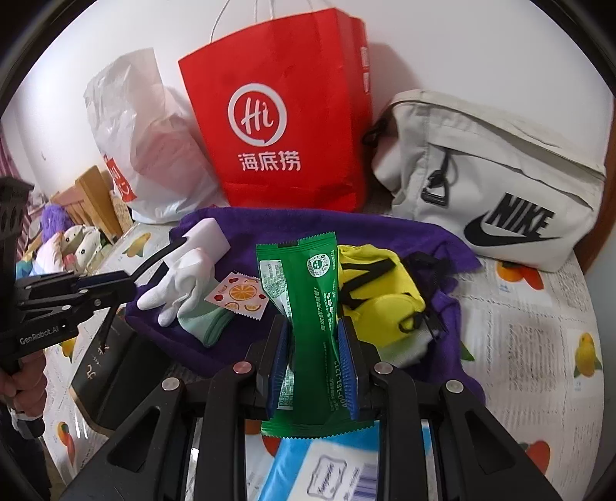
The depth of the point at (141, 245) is 36.2 cm.
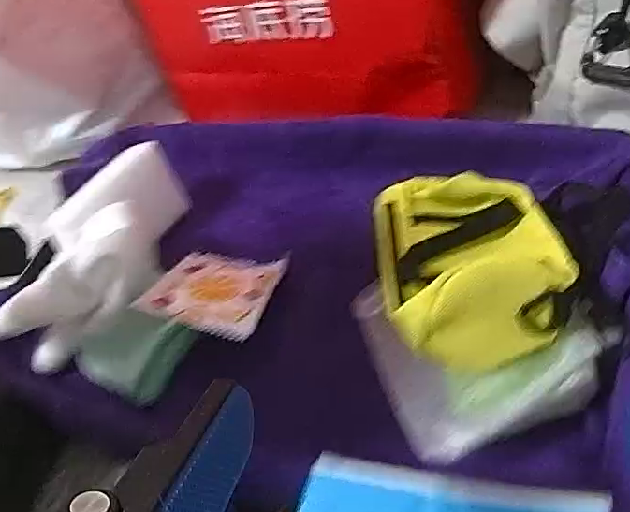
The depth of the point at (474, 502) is 14.5 cm.
